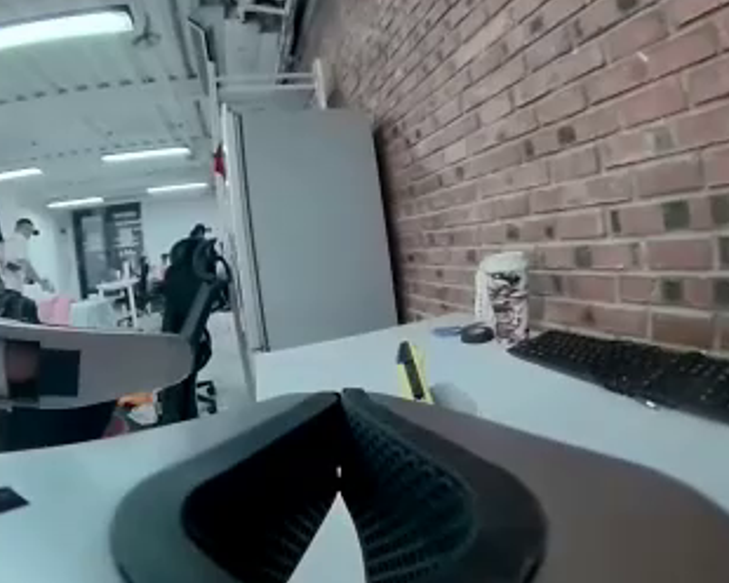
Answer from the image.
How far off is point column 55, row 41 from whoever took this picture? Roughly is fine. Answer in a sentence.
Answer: Along the camera's viewing axis, point column 55, row 41 is 1.8 meters out.
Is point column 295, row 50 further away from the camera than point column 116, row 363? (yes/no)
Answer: yes
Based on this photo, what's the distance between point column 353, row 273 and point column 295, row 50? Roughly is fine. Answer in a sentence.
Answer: A straight line from point column 353, row 273 to point column 295, row 50 would be 2.1 meters long.
